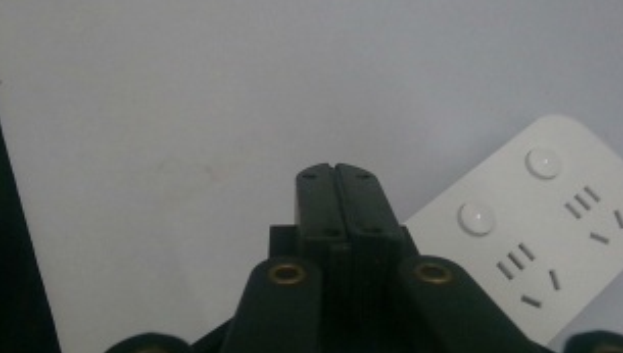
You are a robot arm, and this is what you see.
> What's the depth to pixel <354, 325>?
7.9 cm.
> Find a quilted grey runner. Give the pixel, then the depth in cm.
Quilted grey runner not visible.
